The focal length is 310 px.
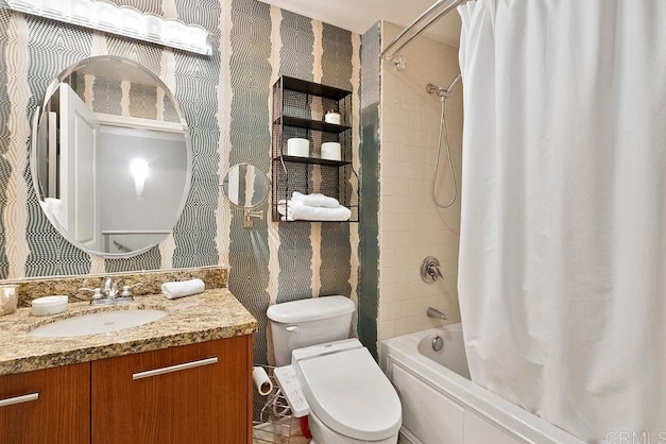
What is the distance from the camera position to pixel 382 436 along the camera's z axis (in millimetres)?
1190

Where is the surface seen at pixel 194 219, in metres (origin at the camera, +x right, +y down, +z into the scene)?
(-0.68, -0.01, 1.54)

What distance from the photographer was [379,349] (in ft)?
6.01

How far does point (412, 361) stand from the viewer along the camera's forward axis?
159 centimetres

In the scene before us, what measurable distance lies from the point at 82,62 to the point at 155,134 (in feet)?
1.26

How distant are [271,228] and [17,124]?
1115mm

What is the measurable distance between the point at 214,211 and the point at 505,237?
1.32 meters

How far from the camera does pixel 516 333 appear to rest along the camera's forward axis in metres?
1.19

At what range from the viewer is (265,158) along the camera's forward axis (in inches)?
66.6

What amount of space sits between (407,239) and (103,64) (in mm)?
1766

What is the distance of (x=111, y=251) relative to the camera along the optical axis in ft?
4.51

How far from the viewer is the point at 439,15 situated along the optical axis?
1.34 metres

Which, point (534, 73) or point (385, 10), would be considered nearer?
point (534, 73)

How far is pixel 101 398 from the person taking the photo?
34.8 inches

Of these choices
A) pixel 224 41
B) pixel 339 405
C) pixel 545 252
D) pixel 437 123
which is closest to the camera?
pixel 545 252

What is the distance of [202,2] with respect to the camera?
1547mm

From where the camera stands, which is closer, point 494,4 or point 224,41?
point 494,4

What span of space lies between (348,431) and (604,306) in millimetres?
968

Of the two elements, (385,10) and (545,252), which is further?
(385,10)

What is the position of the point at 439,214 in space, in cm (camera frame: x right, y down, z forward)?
(70, -5, 208)

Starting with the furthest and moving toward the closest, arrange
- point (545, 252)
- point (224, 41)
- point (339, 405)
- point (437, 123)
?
point (437, 123) > point (224, 41) > point (339, 405) > point (545, 252)

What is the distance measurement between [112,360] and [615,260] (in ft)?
4.94

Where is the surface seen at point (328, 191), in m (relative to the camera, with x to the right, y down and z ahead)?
(-0.03, -0.18, 1.91)
